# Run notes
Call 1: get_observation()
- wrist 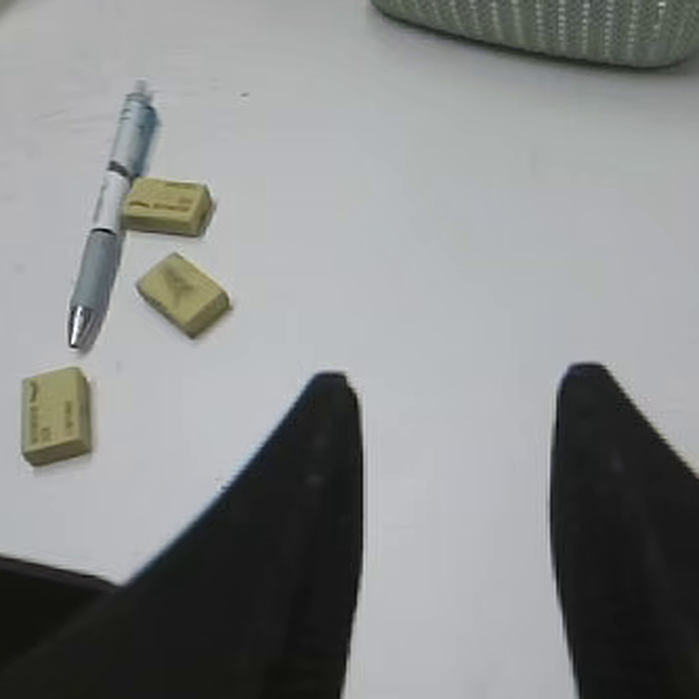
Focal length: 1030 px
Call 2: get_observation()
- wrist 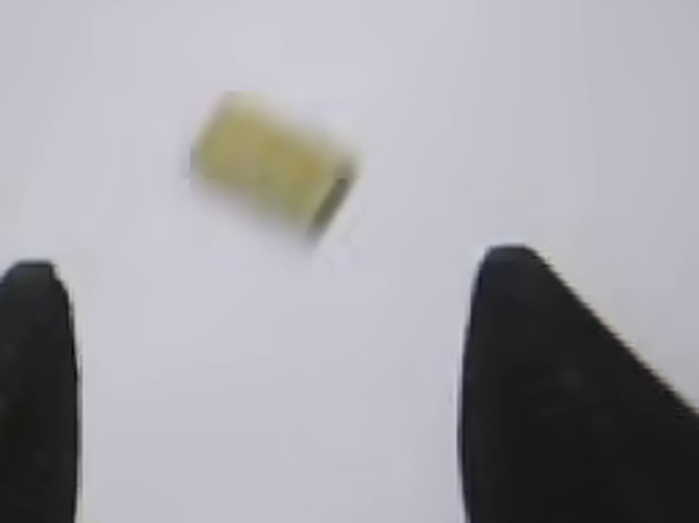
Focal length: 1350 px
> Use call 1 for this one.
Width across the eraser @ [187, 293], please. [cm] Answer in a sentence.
A gripper closing on the eraser @ [187, 293] needs an opening of about 2.2 cm.
